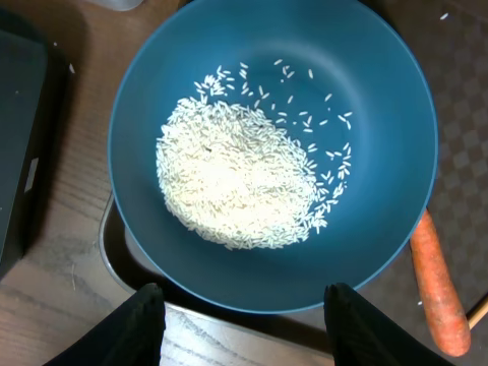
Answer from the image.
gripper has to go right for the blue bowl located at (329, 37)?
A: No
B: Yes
B: Yes
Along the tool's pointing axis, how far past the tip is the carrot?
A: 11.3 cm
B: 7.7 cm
A: 11.3 cm
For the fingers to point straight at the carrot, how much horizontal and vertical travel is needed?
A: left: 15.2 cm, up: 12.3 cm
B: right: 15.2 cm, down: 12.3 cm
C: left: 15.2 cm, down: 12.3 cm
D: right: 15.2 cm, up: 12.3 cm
B: right: 15.2 cm, down: 12.3 cm
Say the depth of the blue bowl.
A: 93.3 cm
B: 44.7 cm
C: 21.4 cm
C: 21.4 cm
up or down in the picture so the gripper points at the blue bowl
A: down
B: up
B: up
